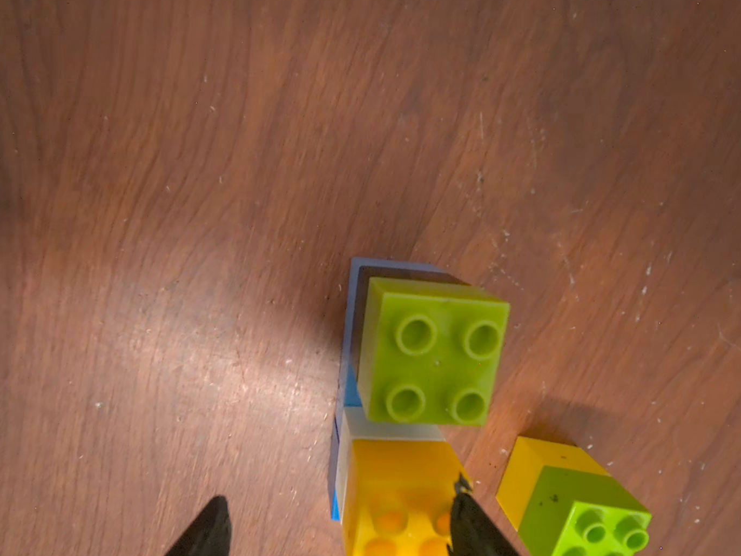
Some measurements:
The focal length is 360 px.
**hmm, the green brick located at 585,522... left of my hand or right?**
right

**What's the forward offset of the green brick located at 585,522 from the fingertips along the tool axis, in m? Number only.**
0.021

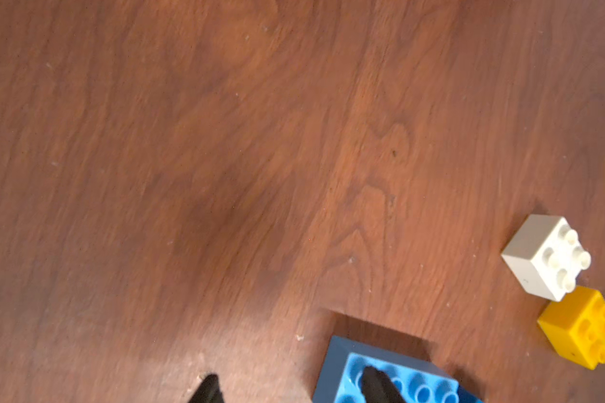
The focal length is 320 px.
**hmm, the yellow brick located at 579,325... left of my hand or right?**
right

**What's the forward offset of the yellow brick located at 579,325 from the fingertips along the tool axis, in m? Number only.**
0.067

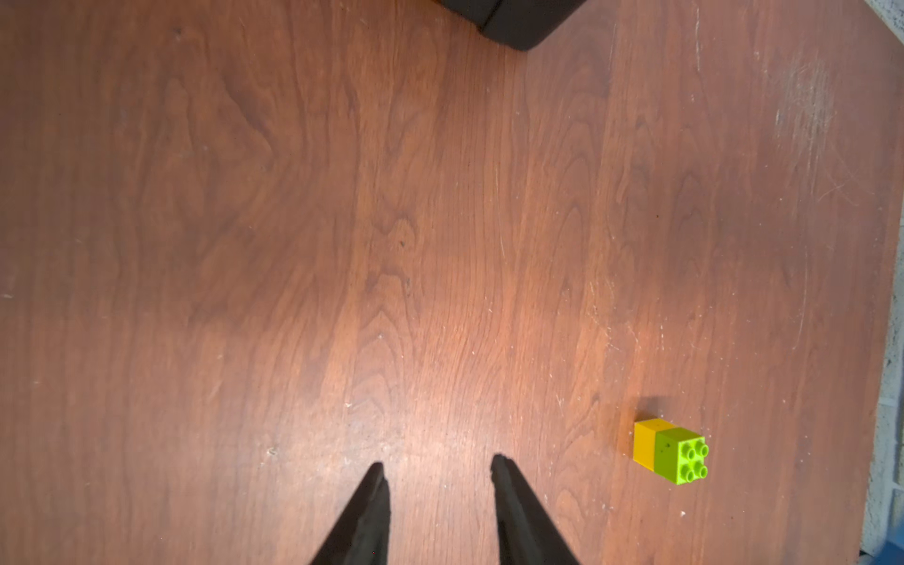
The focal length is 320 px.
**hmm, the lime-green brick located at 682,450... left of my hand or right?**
right

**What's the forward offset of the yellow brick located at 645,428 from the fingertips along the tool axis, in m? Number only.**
0.123

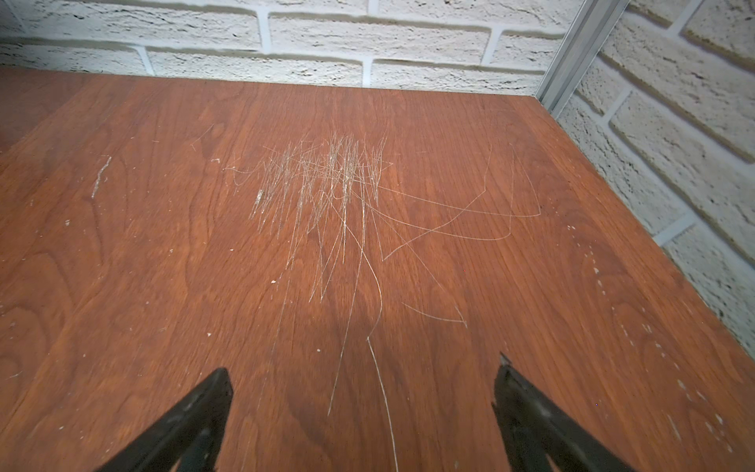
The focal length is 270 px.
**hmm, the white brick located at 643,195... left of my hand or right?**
right

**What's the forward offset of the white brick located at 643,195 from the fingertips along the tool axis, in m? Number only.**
0.226

